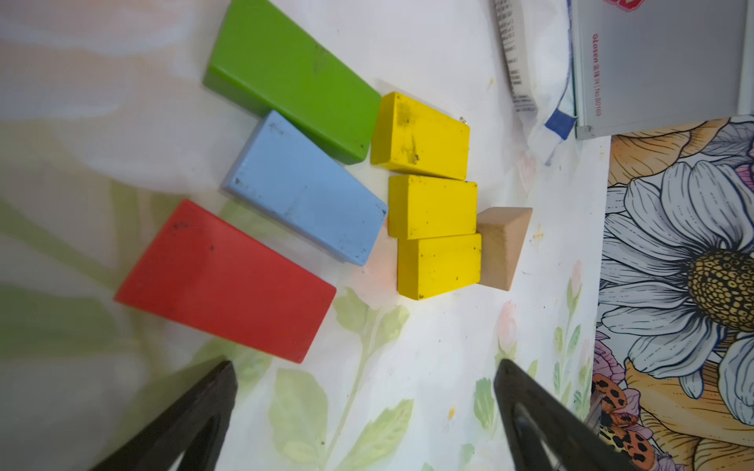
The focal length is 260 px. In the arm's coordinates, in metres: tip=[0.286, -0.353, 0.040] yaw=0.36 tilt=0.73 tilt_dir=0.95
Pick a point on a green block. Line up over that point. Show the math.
Green block: pixel (271, 69)
Spot straight below the gripper: (325, 338)
Offset right in the picture ≈ -0.024 m
Offset up in the picture ≈ 0.101 m
Picture right, in the arm's axes = (cos(yaw), sin(yaw)) = (cos(0.36), sin(0.36)) = (0.936, 0.352)
Picture up, in the arm's axes = (-sin(yaw), cos(yaw)) = (-0.352, 0.936)
Move = offset right · picture right + offset up · picture up = -0.024 · (0.936, 0.352) + 0.101 · (-0.352, 0.936) = (-0.058, 0.086) m
New position = tip + move = (0.286, -0.353) + (-0.058, 0.086) = (0.228, -0.267) m
Distance to move = √((-0.058)² + 0.086²) = 0.104 m
Lined up to begin with (within 0.02 m)? 0.104 ≥ 0.02, so no
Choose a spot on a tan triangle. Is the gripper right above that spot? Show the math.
Tan triangle: pixel (501, 223)
Spot straight below the gripper: (325, 338)
Offset right in the picture ≈ 0.113 m
Offset up in the picture ≈ 0.046 m
Picture right, in the arm's axes = (cos(yaw), sin(yaw)) = (cos(0.36), sin(0.36)) = (0.936, 0.352)
Picture up, in the arm's axes = (-sin(yaw), cos(yaw)) = (-0.352, 0.936)
Move = offset right · picture right + offset up · picture up = 0.113 · (0.936, 0.352) + 0.046 · (-0.352, 0.936) = (0.090, 0.083) m
New position = tip + move = (0.286, -0.353) + (0.090, 0.083) = (0.376, -0.270) m
Distance to move = √(0.090² + 0.083²) = 0.122 m
Lined up (within 0.02 m)? 0.122 ≥ 0.02, so no
